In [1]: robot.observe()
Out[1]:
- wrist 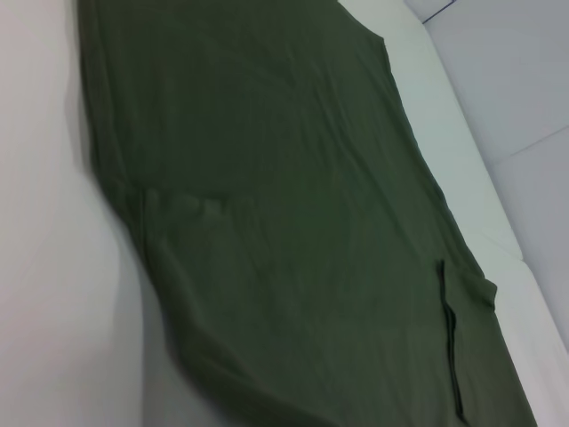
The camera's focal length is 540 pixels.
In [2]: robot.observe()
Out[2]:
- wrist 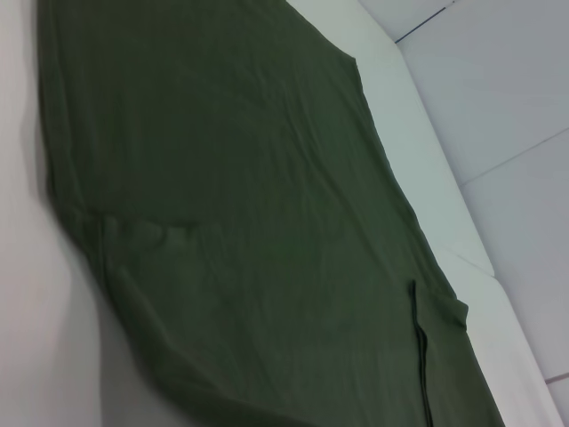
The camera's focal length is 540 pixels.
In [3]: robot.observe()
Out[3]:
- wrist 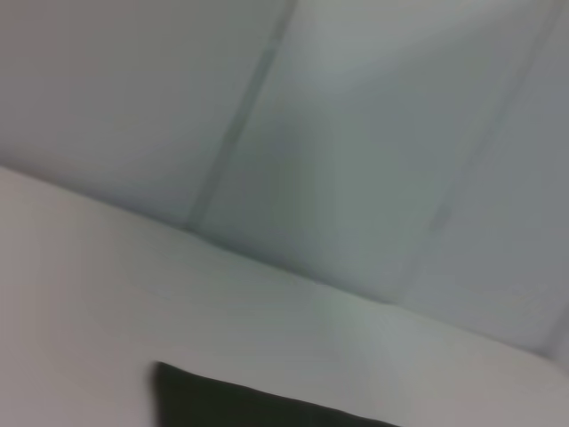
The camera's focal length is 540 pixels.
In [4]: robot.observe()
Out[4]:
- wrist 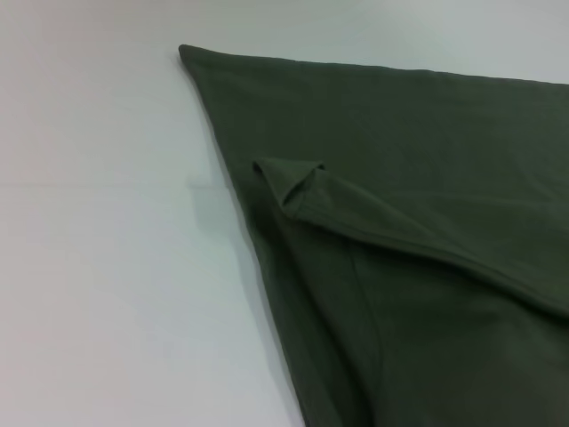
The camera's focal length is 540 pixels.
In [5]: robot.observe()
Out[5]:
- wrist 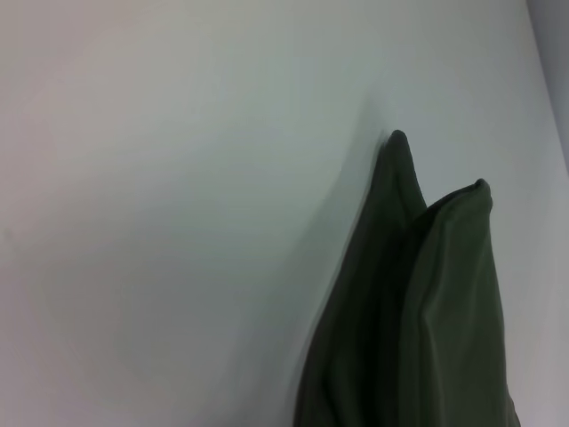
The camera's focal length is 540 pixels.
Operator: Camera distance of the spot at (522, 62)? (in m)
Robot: 0.664m
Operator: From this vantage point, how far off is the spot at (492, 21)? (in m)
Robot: 0.558m
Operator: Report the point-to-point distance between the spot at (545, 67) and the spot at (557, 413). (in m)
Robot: 0.481m
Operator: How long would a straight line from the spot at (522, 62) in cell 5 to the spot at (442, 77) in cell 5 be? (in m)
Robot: 0.327m
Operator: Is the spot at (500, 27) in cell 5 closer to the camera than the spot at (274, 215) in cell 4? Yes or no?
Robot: no
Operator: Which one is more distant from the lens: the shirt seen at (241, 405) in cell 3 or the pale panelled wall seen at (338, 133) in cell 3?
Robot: the pale panelled wall
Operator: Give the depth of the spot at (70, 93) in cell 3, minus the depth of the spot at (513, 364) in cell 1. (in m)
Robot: 0.091m
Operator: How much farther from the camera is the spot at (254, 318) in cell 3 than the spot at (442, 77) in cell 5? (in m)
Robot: 0.221m
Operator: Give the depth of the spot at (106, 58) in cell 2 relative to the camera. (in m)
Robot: 0.340m
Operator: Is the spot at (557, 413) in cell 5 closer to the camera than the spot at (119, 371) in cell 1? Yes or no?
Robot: no
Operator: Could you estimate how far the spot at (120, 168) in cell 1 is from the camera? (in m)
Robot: 0.280m
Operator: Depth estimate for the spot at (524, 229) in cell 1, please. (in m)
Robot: 0.932m
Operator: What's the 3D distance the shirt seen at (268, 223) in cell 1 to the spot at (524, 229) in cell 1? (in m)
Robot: 0.716m
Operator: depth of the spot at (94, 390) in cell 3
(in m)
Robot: 0.394m
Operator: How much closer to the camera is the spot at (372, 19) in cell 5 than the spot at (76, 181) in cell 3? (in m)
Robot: 0.396m
